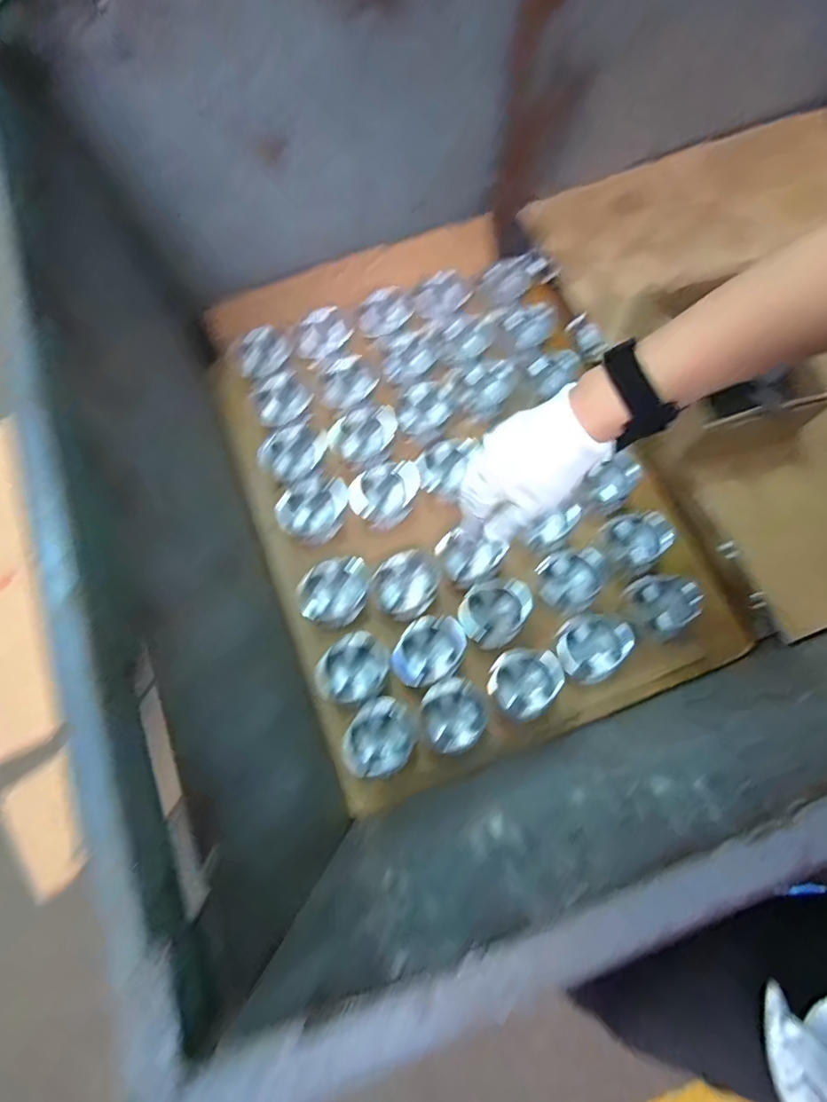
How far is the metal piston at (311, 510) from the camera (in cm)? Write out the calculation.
Edges: (274, 509), (347, 509)
True span ≈ 9.4 cm
Span in the image = 347 − 274 = 73 px
Focal length ≈ 520 px
Depth = focal length × true span ÷ span in the image = 520 × 9.4 ÷ 73 = 67.0 cm
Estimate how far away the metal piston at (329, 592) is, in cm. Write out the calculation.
Edges: (296, 592), (369, 592)
True span ≈ 8.9 cm
Span in the image = 369 − 296 = 73 px
Depth = focal length × true span ÷ span in the image = 520 × 8.9 ÷ 73 = 63.4 cm
